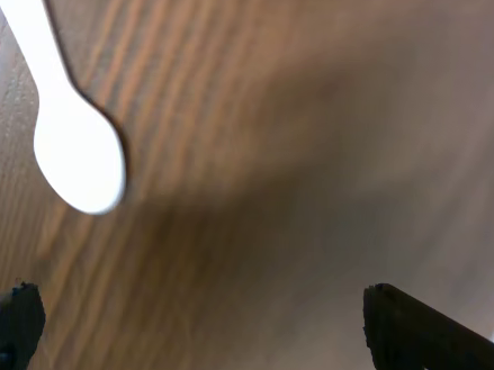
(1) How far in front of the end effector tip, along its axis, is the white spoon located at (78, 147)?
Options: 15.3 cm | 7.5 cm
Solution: 7.5 cm
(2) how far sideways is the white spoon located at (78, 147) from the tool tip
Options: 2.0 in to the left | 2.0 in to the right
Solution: 2.0 in to the left
